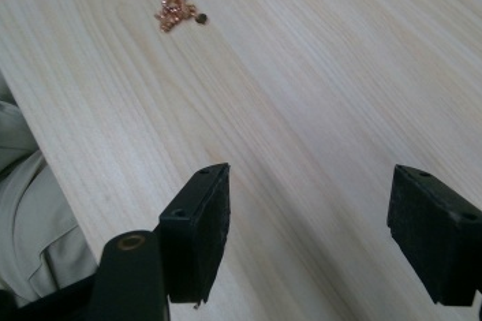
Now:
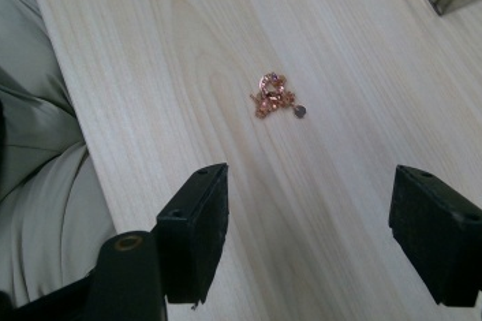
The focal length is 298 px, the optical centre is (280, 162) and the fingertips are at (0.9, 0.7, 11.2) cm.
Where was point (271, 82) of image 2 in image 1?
[172, 0]
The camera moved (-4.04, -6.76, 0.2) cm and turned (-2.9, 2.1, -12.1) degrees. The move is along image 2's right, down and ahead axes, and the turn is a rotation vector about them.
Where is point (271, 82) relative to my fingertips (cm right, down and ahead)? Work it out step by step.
Same point in image 1: (172, 0)
Lens distortion: small
With the camera's turn undone = (172, 0) rotated by (2.9, -2.1, 12.1) degrees = (196, -44)
Disparity in y = -44 - 82 = -126 px
Pixels from centre = -44 - 162 = -206 px
Depth = (focal length · move down - pixels from centre · move ahead) / disparity = (298 · (-6.76) - (-206) · 0.2) / (-126) = (-2014.48 - (-41.2)) / (-126) = -1973.28 / (-126) = 15.7 cm
Right of the camera = (x - centre x) · depth / focal length = (271 - 280) · 15.7 / 298 = -0.5 cm
Down from the camera = (y - centre y) · depth / focal length = (82 - 162) · 15.7 / 298 = -4.2 cm
From the fingertips = (right, down, depth) - fingertips = (-0.5, -4.2, 15.7) - (0.9, 0.7, 11.2) = (-1.4, -4.9, 4.5) cm
Between the fingers? no
